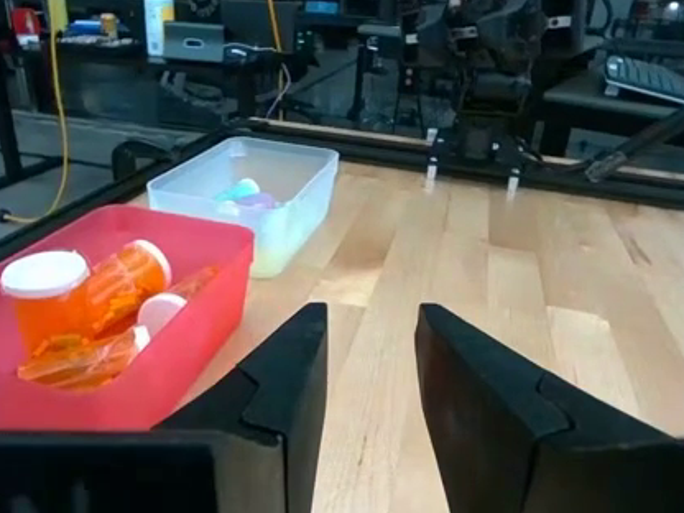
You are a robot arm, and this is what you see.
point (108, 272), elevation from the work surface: 0.038 m
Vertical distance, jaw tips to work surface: 0.170 m
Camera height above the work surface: 0.234 m
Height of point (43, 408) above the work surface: 0.051 m
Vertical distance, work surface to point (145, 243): 0.044 m
